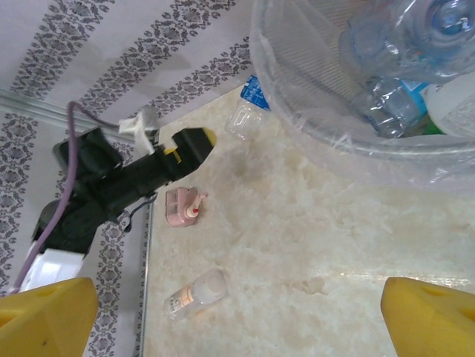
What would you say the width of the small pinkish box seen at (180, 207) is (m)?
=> Somewhere near 0.084 m.
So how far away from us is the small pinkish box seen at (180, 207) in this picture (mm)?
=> I'd say 667 mm.
